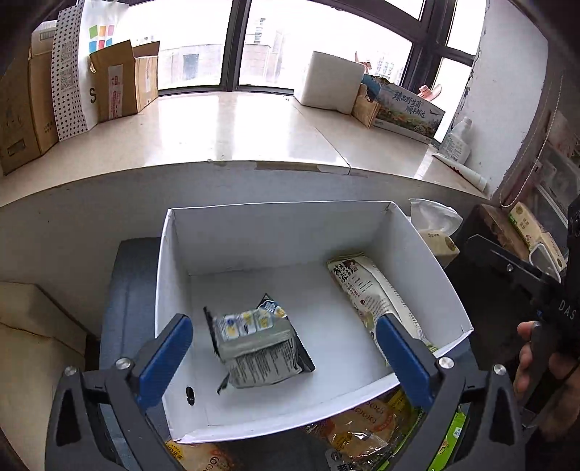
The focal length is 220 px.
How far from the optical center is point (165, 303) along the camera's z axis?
154mm

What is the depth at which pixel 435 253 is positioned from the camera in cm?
30.3

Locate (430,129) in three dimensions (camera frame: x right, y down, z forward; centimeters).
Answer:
(50.7, -42.9, 57.4)

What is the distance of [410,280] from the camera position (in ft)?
0.867

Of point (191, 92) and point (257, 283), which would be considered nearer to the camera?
point (257, 283)

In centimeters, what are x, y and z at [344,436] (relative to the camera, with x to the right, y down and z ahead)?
(6.1, 19.4, 16.7)

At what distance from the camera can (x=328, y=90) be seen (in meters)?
0.510

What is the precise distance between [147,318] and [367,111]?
2.238ft

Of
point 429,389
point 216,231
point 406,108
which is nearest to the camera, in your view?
point 429,389

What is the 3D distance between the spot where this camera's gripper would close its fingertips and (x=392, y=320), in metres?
0.062

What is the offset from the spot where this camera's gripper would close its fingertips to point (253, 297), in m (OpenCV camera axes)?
(-0.042, 0.026, 0.155)

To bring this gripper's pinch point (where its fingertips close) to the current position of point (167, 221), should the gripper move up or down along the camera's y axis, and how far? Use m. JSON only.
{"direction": "up", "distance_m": 0.063}

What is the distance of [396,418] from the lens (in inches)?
6.73

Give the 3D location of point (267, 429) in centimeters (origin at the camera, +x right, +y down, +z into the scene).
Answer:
(-1.1, 10.7, 10.2)

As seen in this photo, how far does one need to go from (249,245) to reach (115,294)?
0.213 m

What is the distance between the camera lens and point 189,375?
186 millimetres

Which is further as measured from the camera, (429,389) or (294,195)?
(294,195)

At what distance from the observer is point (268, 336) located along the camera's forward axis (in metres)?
0.200

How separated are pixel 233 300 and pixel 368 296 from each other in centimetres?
17.5

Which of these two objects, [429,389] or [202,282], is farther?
[202,282]

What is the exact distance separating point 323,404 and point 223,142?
1.239 ft

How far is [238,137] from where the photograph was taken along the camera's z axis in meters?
0.319

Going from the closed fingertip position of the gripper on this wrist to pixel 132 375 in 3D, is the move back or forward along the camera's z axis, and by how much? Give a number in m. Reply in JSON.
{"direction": "back", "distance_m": 0.074}

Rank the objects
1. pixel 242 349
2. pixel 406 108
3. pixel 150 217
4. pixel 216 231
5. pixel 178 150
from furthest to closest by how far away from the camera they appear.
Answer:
pixel 406 108 → pixel 150 217 → pixel 178 150 → pixel 216 231 → pixel 242 349

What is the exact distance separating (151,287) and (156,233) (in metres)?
0.097

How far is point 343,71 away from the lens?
46.1 cm

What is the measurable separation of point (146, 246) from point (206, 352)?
0.658 feet
